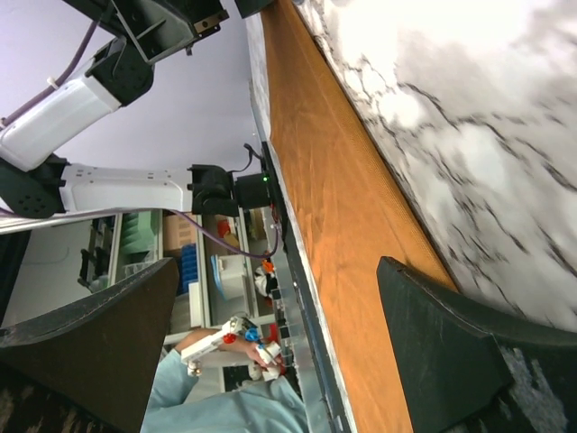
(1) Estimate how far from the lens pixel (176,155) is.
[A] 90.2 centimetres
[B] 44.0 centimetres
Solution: [A]
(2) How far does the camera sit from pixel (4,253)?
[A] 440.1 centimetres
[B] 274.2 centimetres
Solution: [B]
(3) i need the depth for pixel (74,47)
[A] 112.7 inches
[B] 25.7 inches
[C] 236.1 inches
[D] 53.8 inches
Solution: [B]
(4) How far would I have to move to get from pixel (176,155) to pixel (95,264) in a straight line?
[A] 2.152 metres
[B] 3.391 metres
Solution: [A]
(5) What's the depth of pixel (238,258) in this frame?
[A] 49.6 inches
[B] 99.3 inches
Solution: [B]
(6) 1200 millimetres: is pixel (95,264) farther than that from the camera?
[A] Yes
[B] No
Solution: [A]
